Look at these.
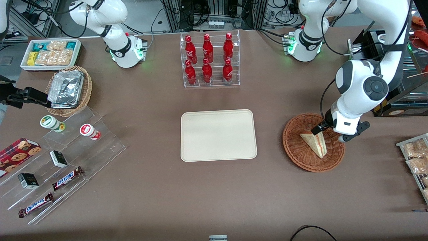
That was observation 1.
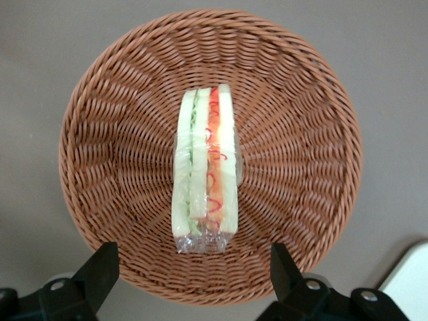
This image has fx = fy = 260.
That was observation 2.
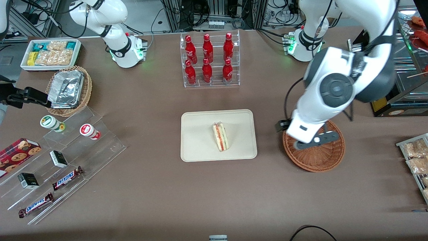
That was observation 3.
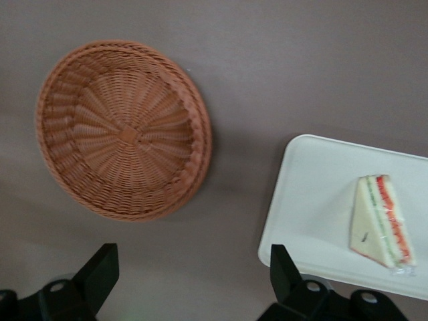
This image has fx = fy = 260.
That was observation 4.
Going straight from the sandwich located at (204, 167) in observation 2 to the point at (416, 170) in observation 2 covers 26.9 centimeters.
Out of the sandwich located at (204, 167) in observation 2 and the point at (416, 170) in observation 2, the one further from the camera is the point at (416, 170) in observation 2.
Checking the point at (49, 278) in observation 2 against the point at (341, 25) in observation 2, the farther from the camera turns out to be the point at (49, 278) in observation 2.
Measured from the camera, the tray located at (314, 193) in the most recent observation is 46.2 centimeters away.
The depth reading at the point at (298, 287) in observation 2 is 10.3 centimeters.
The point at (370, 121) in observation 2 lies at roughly 29.7 centimeters from the camera.
